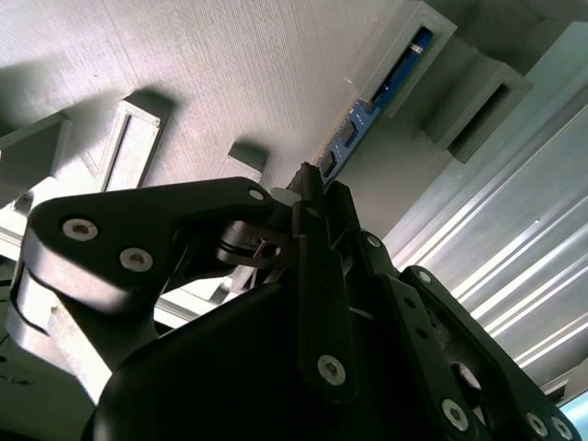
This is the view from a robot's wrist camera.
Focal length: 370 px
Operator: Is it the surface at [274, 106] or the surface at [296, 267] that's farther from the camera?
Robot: the surface at [274, 106]
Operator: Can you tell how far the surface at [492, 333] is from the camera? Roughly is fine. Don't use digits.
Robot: nine inches
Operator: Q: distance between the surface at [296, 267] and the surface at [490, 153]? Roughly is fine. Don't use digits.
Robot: five inches
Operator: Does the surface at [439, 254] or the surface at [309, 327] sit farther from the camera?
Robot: the surface at [439, 254]
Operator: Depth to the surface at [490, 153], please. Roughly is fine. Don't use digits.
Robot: seven inches
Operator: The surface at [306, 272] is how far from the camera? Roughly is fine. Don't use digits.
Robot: three inches
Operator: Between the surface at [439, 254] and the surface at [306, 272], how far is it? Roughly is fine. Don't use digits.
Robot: five inches
